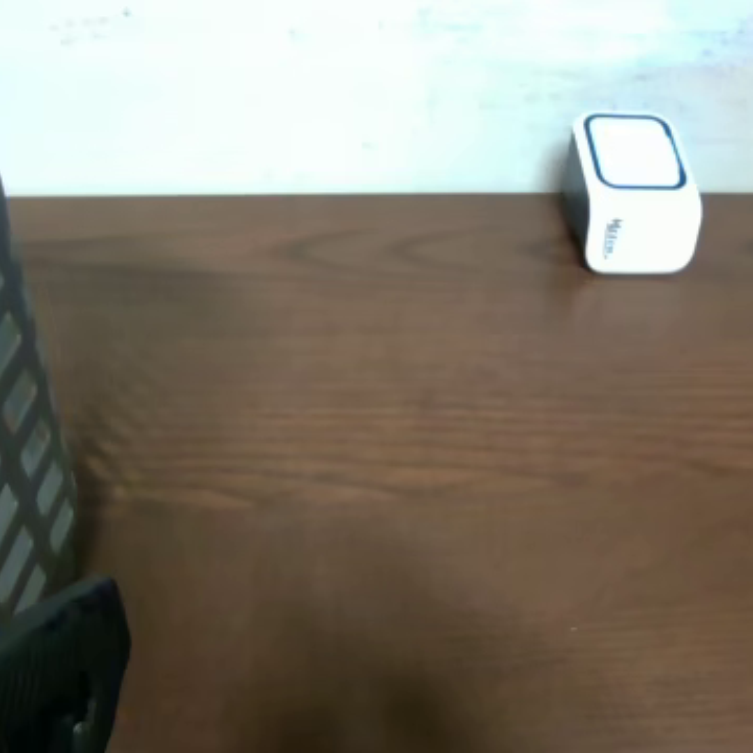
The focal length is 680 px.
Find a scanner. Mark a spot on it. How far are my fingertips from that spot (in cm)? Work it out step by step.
Where the fingertips would meet: pixel (444, 618), depth ≈ 9.5 cm
Scanner: pixel (634, 193), depth ≈ 48.8 cm
Forward = object depth − fingertip depth = 48.8 − 9.5 = 39.3 cm
Right of the fingertips ≈ 13.3 cm
Down from the fingertips ≈ -16.7 cm
Straight-line distance = √(forward² + right² + down²) = √(39.3² + 13.3² + (-16.7)²) = 44.7 cm
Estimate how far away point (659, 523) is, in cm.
35.4
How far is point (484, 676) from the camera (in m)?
0.287
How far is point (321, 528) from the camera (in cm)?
33.6
